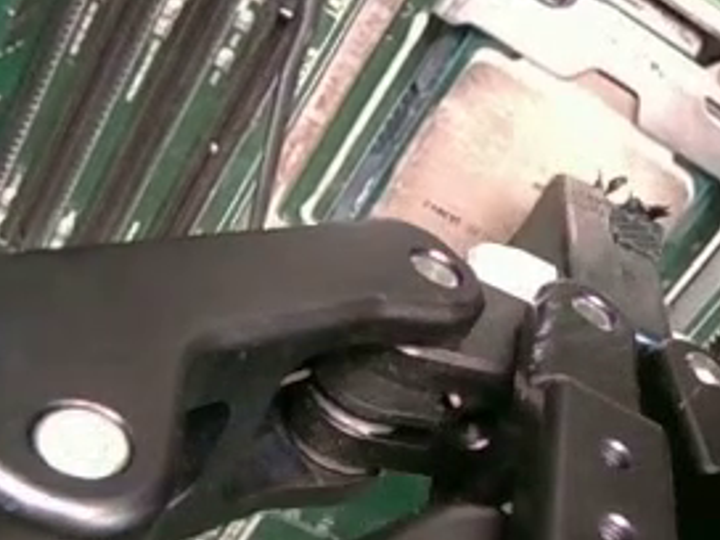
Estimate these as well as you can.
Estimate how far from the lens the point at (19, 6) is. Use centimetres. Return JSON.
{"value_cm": 14.8}
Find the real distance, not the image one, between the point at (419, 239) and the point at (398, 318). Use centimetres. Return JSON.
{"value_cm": 1.6}
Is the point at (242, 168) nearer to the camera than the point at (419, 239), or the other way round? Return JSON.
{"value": "point at (419, 239)"}
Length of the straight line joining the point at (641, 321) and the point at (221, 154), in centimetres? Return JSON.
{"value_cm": 7.7}
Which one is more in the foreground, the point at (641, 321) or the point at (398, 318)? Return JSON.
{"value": "point at (398, 318)"}
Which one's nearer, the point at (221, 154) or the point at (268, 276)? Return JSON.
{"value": "point at (268, 276)"}
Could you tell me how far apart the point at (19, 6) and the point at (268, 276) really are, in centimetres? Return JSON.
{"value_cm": 7.1}
